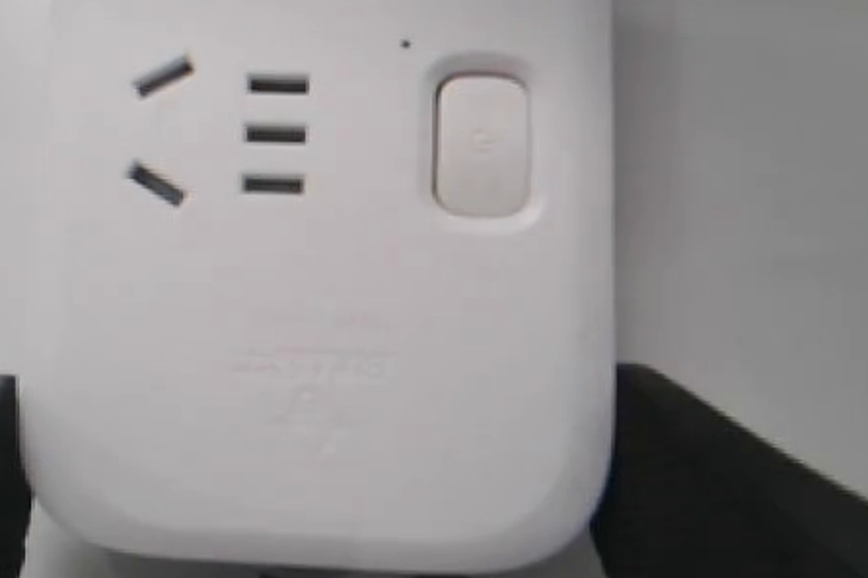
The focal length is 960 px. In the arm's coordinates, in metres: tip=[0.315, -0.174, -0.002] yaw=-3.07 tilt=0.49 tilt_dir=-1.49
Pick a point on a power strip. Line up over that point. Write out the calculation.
Power strip: pixel (320, 296)
Going straight down, the gripper lands at: (315, 478)
Error right in the image: about 0.000 m
Error up in the image: about 0.022 m
Image right, in the arm's axes = (cos(yaw), sin(yaw)) = (cos(-3.07), sin(-3.07)) = (-0.997, -0.072)
Image up, in the arm's axes = (-sin(yaw), cos(yaw)) = (0.072, -0.997)
Move = error right * image right + error up * image up = 0.000 * (-0.997, -0.072) + 0.022 * (0.072, -0.997) = (0.002, -0.022) m
Goal = tip + move = (0.315, -0.174) + (0.002, -0.022) = (0.317, -0.196) m
Distance to move = sqrt(0.002^2 + (-0.022)^2) = 0.022 m
Already lined up (within 0.02 m)? 0.022 >= 0.02, so no
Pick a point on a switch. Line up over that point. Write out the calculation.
Switch: pixel (481, 109)
Going straight down, the gripper lands at: (315, 478)
Error right in the image: about 0.019 m
Error up in the image: about 0.044 m
Image right, in the arm's axes = (cos(yaw), sin(yaw)) = (cos(-3.07), sin(-3.07)) = (-0.997, -0.072)
Image up, in the arm's axes = (-sin(yaw), cos(yaw)) = (0.072, -0.997)
Move = error right * image right + error up * image up = 0.019 * (-0.997, -0.072) + 0.044 * (0.072, -0.997) = (-0.016, -0.045) m
Goal = tip + move = (0.315, -0.174) + (-0.016, -0.045) = (0.299, -0.219) m
Distance to move = sqrt((-0.016)^2 + (-0.045)^2) = 0.048 m
Already lined up (within 0.02 m)? 0.048 >= 0.02, so no
